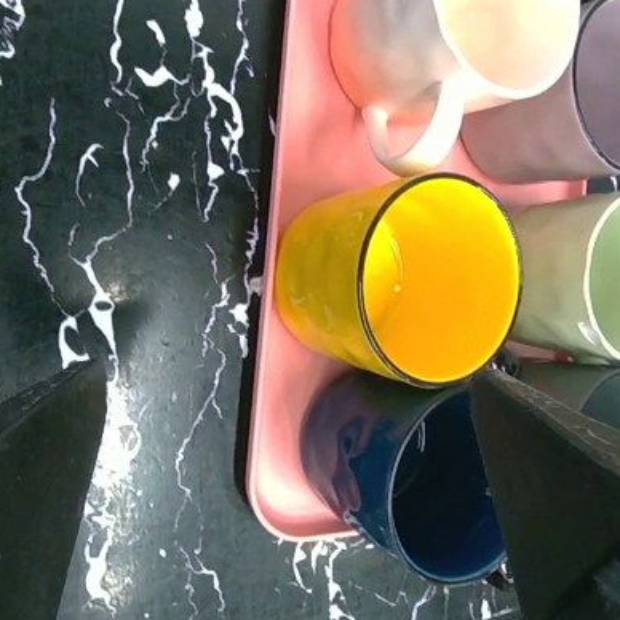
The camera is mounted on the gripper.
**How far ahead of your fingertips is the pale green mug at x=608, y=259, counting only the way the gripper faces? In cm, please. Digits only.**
16.3

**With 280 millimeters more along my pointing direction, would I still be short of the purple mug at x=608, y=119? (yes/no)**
no

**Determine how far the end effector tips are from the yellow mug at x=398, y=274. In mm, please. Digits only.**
194

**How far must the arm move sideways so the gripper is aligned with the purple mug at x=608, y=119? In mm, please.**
right: 151

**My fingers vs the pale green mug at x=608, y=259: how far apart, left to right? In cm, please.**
right: 17.6

